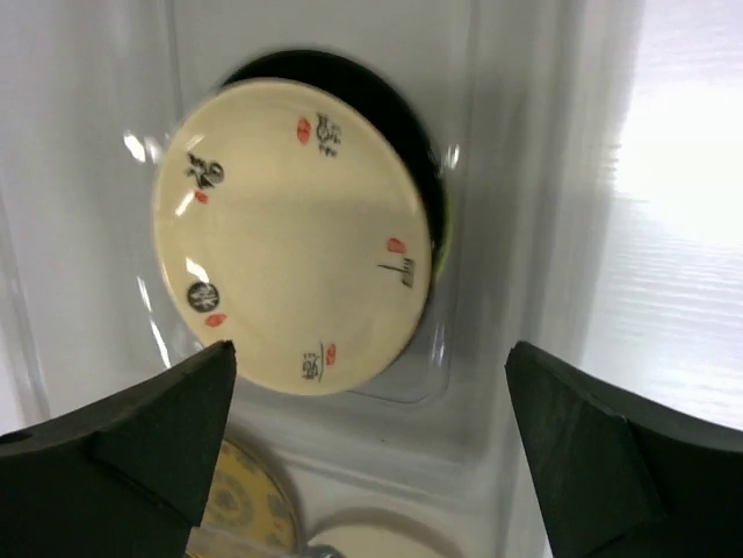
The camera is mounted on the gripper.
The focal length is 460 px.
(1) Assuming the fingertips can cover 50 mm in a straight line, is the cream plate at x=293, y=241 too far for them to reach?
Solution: Yes
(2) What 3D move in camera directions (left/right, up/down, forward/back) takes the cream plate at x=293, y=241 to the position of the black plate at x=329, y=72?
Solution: Right: 20 mm / up: 74 mm / back: 19 mm
